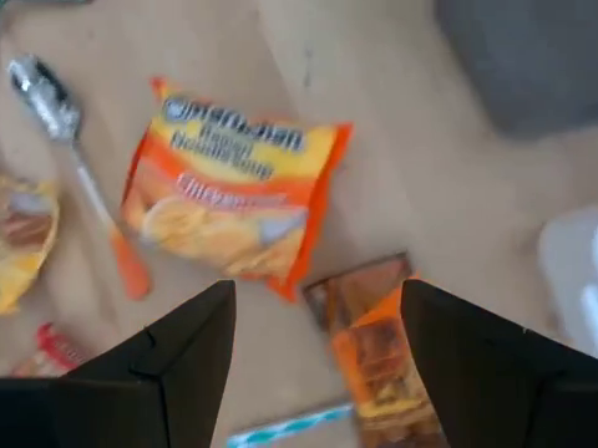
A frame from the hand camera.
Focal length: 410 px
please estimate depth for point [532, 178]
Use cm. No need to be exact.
27cm
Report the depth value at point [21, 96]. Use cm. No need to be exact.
29cm
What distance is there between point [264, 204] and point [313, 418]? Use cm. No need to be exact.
15cm
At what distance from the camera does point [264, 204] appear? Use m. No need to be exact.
0.26m
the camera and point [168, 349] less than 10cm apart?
yes
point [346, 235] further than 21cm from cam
yes
